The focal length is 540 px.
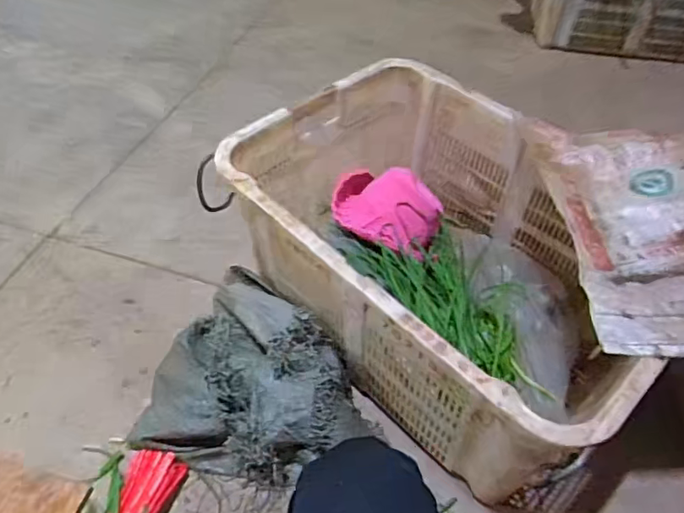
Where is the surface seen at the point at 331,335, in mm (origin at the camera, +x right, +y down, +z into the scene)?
(-18, 140, 962)

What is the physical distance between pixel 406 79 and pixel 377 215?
1.011ft

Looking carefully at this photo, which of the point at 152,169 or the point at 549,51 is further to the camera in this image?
the point at 549,51

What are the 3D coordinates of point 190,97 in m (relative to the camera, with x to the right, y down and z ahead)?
(-0.493, -0.519, 1.740)

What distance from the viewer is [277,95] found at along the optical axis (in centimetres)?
171.0

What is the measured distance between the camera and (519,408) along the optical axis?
1.953 feet

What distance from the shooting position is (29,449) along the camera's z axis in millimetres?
942

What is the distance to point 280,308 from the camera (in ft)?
2.933

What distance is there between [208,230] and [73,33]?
4.215ft

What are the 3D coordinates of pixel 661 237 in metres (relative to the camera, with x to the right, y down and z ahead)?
(0.464, -0.027, 0.777)

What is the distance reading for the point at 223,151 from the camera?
2.872 feet

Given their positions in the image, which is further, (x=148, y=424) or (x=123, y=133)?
(x=123, y=133)

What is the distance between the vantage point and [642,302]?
2.341ft

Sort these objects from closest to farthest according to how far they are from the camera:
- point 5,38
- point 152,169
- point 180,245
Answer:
point 180,245 < point 152,169 < point 5,38

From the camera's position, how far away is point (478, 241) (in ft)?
3.362

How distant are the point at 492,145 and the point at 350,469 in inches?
30.98

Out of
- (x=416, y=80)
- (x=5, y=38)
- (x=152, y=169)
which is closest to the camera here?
(x=416, y=80)

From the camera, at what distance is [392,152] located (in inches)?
47.47

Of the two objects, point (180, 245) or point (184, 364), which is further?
point (180, 245)

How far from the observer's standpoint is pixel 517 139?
101.4cm

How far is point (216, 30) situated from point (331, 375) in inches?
70.09

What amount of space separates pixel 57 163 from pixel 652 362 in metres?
1.467

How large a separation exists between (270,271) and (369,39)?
1.063 m
